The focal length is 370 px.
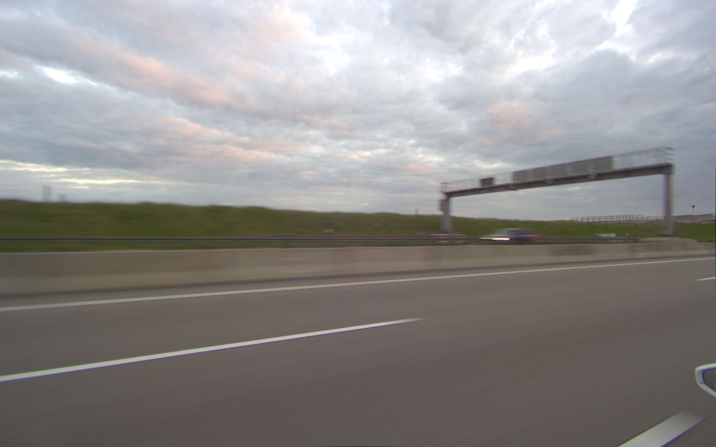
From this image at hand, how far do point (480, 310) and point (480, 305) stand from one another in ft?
1.37

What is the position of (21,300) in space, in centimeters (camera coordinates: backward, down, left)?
(-682, 132, 629)

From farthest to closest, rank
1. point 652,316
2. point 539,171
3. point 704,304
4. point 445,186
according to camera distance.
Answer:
1. point 445,186
2. point 539,171
3. point 704,304
4. point 652,316

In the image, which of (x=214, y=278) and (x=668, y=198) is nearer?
(x=214, y=278)

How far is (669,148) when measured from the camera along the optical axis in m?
24.8

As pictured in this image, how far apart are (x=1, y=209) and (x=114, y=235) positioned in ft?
24.0

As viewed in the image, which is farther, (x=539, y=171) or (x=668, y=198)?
(x=539, y=171)

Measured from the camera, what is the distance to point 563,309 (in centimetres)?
698

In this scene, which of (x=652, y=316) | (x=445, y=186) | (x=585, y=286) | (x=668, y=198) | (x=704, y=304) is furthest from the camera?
(x=445, y=186)

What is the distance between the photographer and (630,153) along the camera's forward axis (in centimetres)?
2595

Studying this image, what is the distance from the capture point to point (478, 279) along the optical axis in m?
10.7

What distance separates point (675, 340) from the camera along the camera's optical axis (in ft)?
16.9

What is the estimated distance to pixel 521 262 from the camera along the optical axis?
1493 cm

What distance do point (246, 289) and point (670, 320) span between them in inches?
320

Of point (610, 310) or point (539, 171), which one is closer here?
point (610, 310)

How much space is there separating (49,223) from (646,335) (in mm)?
32728

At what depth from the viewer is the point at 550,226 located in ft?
185

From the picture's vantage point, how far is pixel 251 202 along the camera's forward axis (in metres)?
37.6

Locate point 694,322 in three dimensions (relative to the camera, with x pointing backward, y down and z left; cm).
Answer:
(-619, 156, -563)

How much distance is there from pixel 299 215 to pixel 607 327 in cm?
3224

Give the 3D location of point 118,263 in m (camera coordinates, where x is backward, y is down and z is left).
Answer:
(-8.05, 0.80, 5.33)

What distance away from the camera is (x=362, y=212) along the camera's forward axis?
138 ft

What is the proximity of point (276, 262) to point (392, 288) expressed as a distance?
10.6ft
